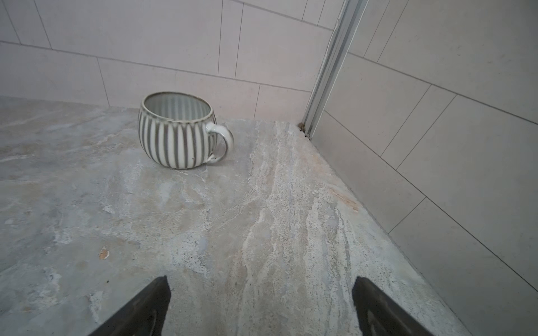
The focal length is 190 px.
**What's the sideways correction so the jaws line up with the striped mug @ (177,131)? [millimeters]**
94 millimeters left.

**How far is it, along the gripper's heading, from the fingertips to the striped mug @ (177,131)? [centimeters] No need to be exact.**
16 centimeters.

